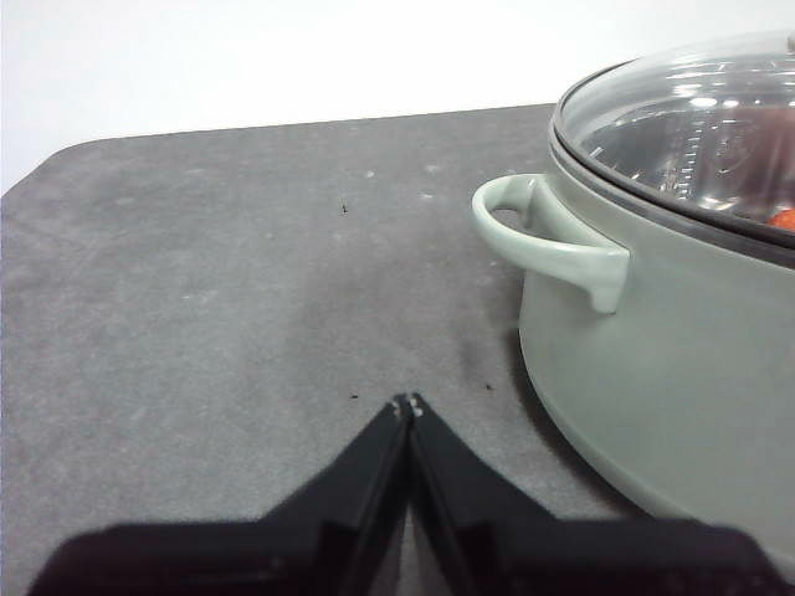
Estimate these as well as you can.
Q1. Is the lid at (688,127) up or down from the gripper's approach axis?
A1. up

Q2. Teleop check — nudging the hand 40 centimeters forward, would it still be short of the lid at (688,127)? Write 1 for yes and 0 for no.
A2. 0

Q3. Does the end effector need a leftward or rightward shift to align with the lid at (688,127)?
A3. right

